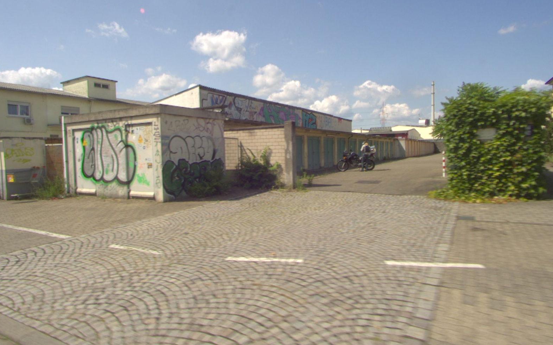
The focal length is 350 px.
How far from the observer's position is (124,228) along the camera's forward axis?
6799 mm

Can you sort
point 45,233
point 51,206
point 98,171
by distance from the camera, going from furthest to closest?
point 98,171 > point 51,206 > point 45,233

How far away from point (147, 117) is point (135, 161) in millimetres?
1329

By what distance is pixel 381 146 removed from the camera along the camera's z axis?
128ft

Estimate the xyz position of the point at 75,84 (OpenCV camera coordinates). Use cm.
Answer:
(-2317, -973, 3855)

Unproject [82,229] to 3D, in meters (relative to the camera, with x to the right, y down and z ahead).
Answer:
(-3.88, 1.10, 6.77)

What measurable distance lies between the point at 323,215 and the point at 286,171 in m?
4.70

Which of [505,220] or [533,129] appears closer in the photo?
[505,220]

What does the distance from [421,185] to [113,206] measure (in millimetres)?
9744

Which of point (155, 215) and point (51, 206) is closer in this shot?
point (155, 215)

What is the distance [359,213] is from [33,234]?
21.8 feet

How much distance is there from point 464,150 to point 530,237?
13.2ft

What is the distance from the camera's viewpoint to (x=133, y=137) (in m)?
10.2

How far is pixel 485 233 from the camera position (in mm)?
6104

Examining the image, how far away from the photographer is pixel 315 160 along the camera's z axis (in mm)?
22396

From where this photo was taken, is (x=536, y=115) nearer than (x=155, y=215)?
No

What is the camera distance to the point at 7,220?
7.84 metres

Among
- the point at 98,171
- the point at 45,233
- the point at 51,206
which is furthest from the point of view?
the point at 98,171

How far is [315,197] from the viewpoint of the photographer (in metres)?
10.2

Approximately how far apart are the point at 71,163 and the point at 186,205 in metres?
5.34

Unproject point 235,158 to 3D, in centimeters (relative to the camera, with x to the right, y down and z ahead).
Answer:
(-160, -53, 1323)

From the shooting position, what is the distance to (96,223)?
288 inches

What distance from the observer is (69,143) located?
11.6m
